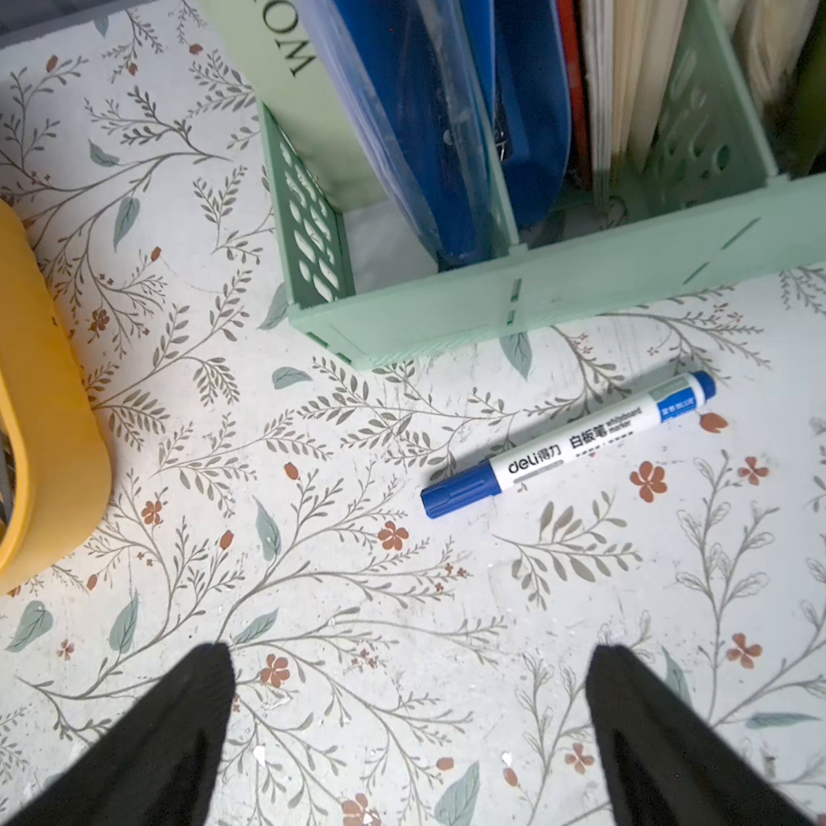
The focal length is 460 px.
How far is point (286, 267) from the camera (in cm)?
17.3
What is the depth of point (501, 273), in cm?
15.9
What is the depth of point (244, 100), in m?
0.293
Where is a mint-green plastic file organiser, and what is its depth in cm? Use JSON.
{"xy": [703, 263], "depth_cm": 19.4}
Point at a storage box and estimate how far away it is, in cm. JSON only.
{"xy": [46, 400], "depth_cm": 24.1}
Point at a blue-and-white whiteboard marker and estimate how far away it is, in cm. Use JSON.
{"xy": [567, 442], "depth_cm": 22.2}
